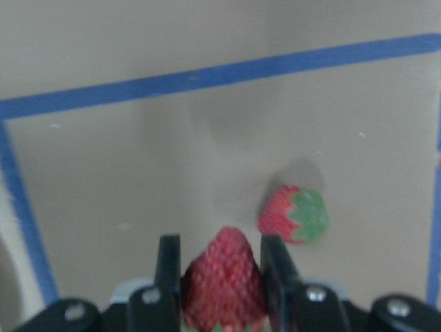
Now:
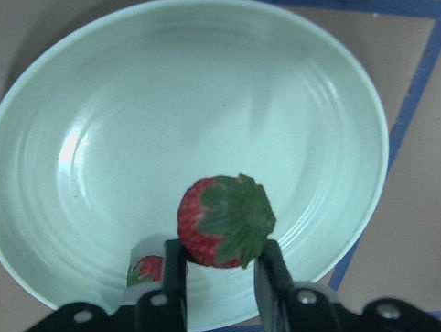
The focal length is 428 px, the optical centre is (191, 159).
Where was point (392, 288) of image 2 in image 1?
out of view
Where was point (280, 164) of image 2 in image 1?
out of view
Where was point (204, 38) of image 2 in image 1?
out of view
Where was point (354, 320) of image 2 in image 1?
on the gripper
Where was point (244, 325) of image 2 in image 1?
out of view
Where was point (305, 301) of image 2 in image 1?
on the gripper
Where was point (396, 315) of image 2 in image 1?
on the gripper
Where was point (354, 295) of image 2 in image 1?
out of view
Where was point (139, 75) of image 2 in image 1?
out of view
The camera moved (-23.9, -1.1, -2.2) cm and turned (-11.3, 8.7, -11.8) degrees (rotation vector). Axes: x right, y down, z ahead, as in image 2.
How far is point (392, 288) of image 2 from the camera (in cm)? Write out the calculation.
In image 1: out of view, so can't triangulate
Depth ~ 32.2 cm
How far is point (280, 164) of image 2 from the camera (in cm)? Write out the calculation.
In image 1: out of view, so can't triangulate
Depth ~ 22.9 cm
